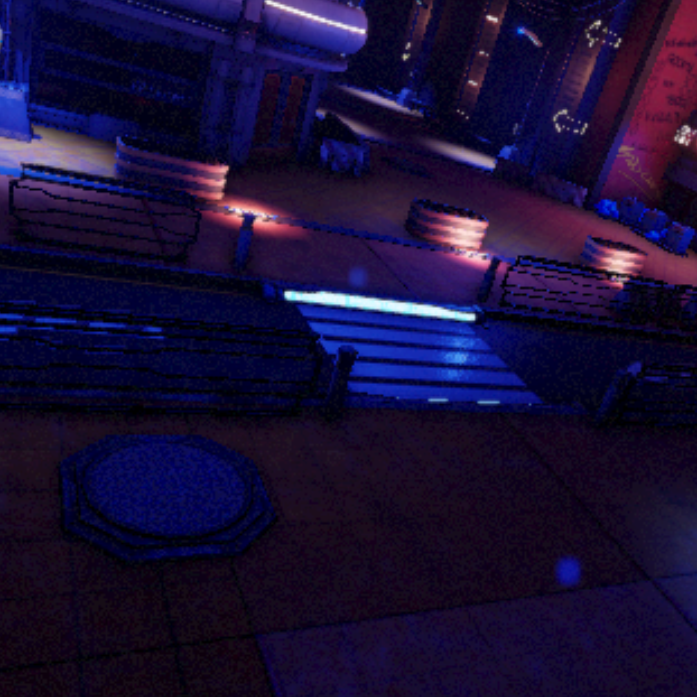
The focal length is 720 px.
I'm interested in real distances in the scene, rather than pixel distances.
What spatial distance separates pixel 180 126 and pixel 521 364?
11537mm

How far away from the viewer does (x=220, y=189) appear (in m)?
17.3

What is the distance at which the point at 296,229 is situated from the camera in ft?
56.6

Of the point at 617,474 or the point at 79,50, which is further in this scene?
the point at 79,50

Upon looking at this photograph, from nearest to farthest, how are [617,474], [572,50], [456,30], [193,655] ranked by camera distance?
[193,655] < [617,474] < [572,50] < [456,30]

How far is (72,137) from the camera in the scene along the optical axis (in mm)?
18772

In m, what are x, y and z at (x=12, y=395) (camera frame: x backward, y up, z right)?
(-8.67, -0.58, -3.69)

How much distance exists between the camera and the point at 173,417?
9026 mm

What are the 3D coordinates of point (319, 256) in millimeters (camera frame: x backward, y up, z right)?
(-15958, 1916, -506)

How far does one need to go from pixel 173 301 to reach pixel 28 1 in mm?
9321

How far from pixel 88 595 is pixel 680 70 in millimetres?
33030

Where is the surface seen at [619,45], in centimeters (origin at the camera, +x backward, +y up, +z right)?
(-3173, 1340, 1227)

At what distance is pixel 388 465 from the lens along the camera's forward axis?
9225 millimetres

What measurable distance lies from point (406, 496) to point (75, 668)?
13.7ft

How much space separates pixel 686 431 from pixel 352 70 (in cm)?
5172

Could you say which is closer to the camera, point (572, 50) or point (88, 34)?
point (88, 34)

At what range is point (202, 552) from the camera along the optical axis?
6.99 m

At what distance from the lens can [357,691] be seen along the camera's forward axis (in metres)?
5.95

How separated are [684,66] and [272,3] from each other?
69.6ft

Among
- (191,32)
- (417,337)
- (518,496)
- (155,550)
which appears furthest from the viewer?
(191,32)

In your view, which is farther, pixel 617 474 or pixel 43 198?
pixel 43 198

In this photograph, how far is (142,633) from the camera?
606 centimetres

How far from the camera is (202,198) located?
17.2 metres
